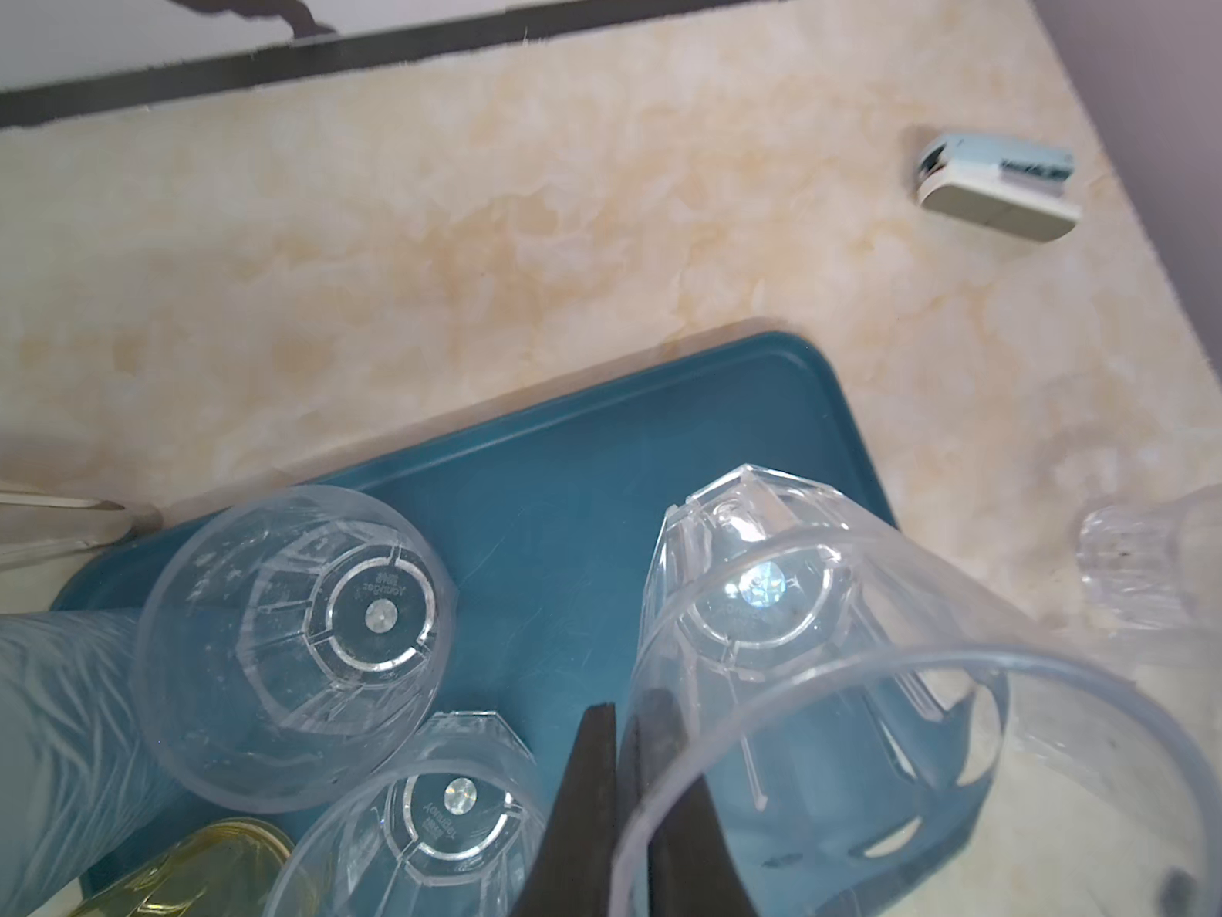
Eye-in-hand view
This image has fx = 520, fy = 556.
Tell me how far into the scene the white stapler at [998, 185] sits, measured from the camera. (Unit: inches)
From the lens, the white stapler at [998, 185] is about 12.7 inches away.
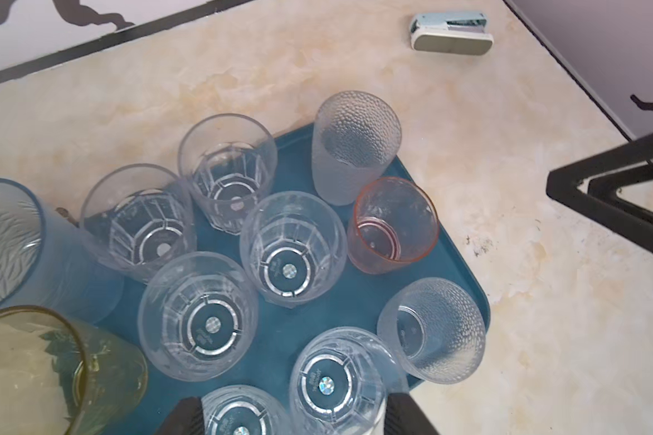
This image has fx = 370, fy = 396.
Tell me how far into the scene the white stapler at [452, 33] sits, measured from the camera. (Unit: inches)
From the lens, the white stapler at [452, 33] is about 18.9 inches away.
